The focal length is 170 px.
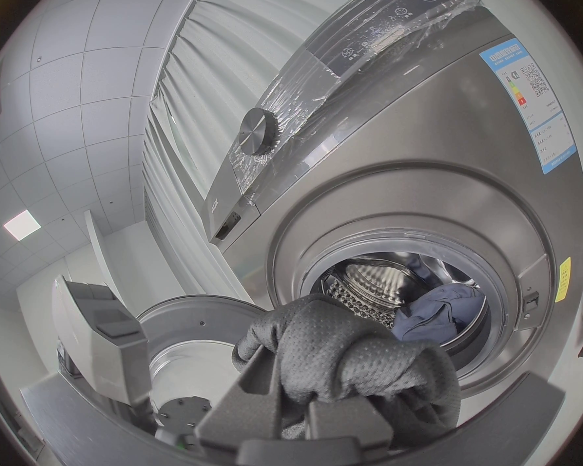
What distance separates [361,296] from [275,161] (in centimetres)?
54.8

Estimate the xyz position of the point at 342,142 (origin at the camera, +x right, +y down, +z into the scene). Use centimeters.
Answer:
(4.9, -8.7, 14.9)

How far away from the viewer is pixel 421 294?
424 mm

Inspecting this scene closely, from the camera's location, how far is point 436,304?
30.6 cm

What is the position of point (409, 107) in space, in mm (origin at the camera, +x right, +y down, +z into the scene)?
(97, -105, 104)

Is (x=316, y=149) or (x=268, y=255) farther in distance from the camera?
(x=268, y=255)

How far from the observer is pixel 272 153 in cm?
19.1

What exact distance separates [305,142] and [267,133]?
4.5cm

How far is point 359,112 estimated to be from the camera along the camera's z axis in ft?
0.420

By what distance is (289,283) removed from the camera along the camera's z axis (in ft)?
0.987

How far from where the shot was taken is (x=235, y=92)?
828 millimetres

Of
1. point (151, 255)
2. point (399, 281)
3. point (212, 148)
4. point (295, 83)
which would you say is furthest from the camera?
point (151, 255)

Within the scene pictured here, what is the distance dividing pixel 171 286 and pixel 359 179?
4377 mm

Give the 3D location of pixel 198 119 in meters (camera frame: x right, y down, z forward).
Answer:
(-0.717, -0.887, 1.069)

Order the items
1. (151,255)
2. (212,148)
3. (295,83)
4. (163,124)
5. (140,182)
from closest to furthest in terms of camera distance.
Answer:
1. (295,83)
2. (212,148)
3. (163,124)
4. (140,182)
5. (151,255)

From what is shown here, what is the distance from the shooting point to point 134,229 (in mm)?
3321

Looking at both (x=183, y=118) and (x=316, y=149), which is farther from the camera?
(x=183, y=118)

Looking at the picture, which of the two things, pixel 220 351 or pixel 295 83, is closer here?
pixel 295 83

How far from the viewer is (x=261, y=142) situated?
0.179 m

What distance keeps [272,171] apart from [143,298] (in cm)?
434.8

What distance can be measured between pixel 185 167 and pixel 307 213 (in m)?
1.552

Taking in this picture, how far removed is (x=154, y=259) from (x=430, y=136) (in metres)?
4.681

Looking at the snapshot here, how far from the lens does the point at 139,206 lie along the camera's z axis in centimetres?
313.2
